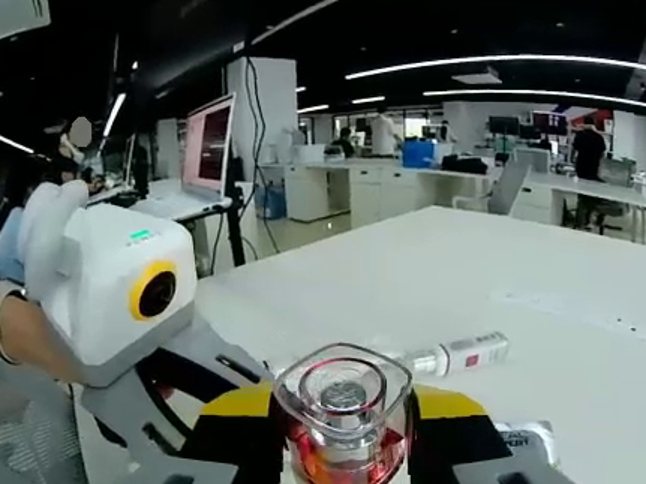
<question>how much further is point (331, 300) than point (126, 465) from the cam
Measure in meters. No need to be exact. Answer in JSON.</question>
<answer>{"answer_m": 0.31}</answer>
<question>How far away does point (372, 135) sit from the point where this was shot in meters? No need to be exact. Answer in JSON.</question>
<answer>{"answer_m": 4.73}</answer>
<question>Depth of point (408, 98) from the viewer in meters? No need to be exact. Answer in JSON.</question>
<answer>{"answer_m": 4.97}</answer>
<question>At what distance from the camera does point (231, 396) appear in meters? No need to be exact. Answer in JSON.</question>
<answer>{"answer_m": 0.09}</answer>
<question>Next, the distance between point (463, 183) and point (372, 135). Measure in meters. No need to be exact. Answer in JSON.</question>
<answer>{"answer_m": 2.43}</answer>
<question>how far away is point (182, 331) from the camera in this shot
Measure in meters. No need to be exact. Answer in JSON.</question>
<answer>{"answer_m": 0.16}</answer>
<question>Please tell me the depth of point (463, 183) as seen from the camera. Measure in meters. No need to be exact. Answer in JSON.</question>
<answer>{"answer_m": 2.64}</answer>
